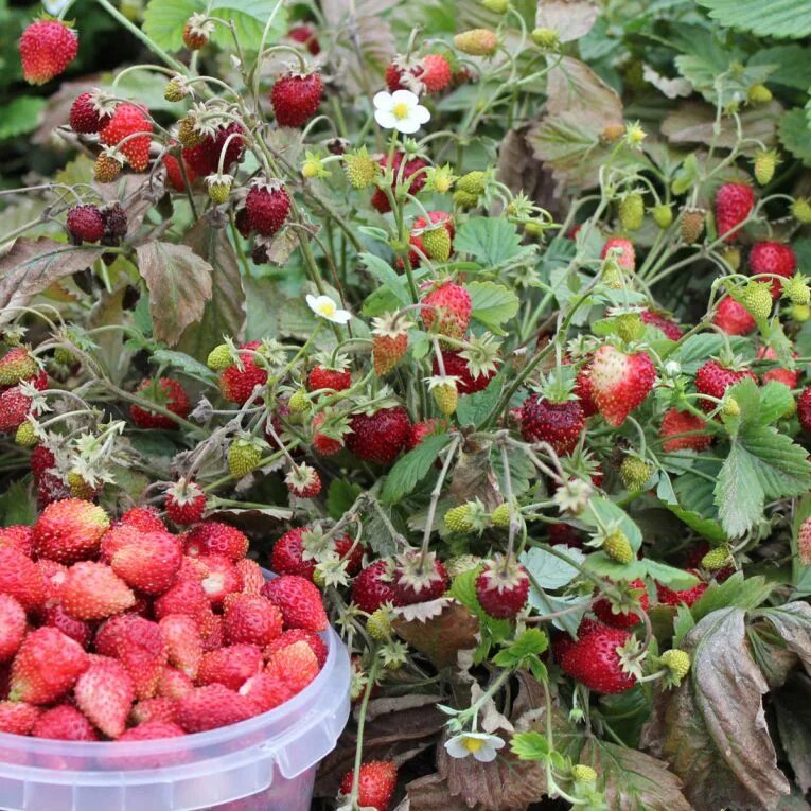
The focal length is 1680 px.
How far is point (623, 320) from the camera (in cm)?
45.2
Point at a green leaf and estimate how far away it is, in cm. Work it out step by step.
Location: (412, 468)
Edges: (383, 500), (444, 434)
Span in pixels = sqrt((444 - 383)^2 + (500 - 434)^2) = 90 px
Physical span ≈ 2.5 cm
Distance = focal length * physical span / span in pixels = 1680 * 2.5 / 90 = 46.7 cm
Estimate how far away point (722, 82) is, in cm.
60.7
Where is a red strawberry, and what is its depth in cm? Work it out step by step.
Location: (105, 695)
Edges: (99, 656), (112, 737)
Span in pixels = sqrt((112 - 99)^2 + (737 - 656)^2) = 82 px
Physical span ≈ 2.0 cm
Distance = focal length * physical span / span in pixels = 1680 * 2.0 / 82 = 41.0 cm
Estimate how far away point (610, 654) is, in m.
0.461
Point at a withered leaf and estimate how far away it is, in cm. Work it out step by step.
Location: (174, 286)
Edges: (168, 242), (179, 338)
Span in pixels = sqrt((179 - 168)^2 + (338 - 242)^2) = 97 px
Physical span ≈ 2.9 cm
Distance = focal length * physical span / span in pixels = 1680 * 2.9 / 97 = 50.2 cm
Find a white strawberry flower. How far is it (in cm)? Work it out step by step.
Location: (400, 111)
Edges: (372, 100), (428, 120)
Span in pixels = sqrt((428 - 372)^2 + (120 - 100)^2) = 59 px
Physical span ≈ 1.7 cm
Distance = focal length * physical span / span in pixels = 1680 * 1.7 / 59 = 48.4 cm
